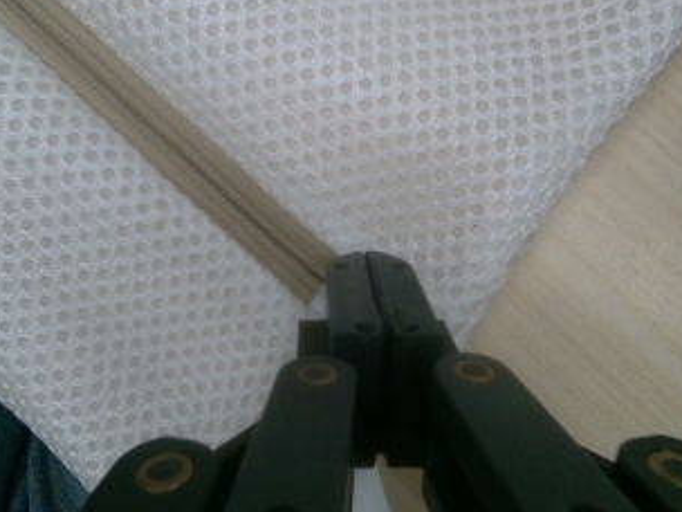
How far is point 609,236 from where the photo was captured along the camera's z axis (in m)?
0.108

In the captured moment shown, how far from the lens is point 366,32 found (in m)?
0.094

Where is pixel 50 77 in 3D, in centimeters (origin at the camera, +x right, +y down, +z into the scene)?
(-5.8, -3.6, 9.5)

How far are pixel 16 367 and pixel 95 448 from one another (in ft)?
0.074

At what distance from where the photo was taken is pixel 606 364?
0.108 metres

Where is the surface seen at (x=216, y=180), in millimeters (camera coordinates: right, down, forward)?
(-24, -14, 93)

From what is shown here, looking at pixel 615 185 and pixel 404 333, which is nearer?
pixel 404 333

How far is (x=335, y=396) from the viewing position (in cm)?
6.0

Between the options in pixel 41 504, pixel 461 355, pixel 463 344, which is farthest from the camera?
pixel 41 504

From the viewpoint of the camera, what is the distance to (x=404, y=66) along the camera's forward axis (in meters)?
0.093

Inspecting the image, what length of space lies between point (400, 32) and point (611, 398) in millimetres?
89

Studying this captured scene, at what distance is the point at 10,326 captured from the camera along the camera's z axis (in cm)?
9.3

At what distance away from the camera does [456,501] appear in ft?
0.202

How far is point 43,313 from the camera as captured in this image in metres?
0.093

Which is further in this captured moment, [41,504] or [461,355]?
[41,504]

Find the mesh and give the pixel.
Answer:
(463, 104)
